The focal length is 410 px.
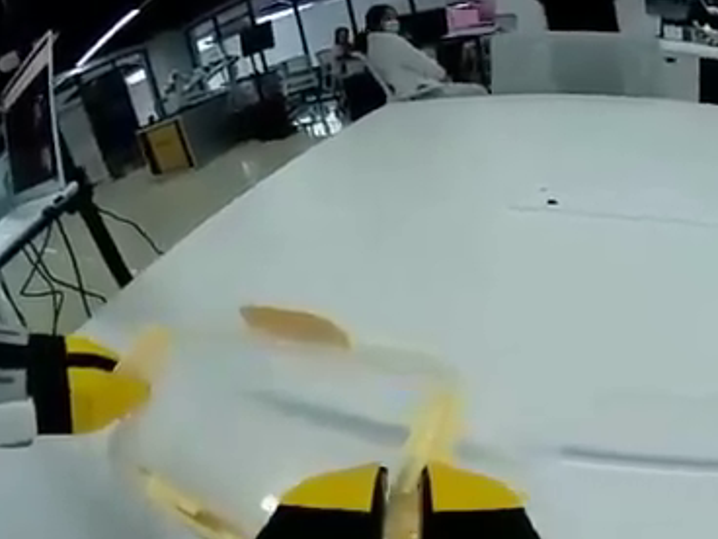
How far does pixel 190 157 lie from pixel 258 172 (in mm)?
1350

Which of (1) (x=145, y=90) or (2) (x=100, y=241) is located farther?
(1) (x=145, y=90)

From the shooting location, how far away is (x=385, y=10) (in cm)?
198.4

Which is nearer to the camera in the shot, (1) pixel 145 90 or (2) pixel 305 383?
(2) pixel 305 383

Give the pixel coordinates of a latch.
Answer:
(434,430)

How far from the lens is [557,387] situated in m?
0.215

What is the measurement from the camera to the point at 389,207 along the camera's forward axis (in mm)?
483

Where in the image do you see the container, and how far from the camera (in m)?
(287, 391), 0.248 m

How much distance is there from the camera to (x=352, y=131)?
2.903 ft

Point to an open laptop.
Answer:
(14, 176)

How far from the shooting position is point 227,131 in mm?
4153

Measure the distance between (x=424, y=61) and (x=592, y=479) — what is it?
2120 mm

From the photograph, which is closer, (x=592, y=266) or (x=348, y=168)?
(x=592, y=266)

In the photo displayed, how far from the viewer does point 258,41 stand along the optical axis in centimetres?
345.6

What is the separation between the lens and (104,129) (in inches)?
174.77

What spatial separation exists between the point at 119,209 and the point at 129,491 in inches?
157.04

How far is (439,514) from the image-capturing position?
81mm

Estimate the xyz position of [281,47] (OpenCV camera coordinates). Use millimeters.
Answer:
(-980, -2657, 4367)

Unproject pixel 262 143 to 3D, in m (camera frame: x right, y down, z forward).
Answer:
(-1.004, -1.279, 3.978)

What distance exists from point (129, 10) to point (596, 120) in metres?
5.195
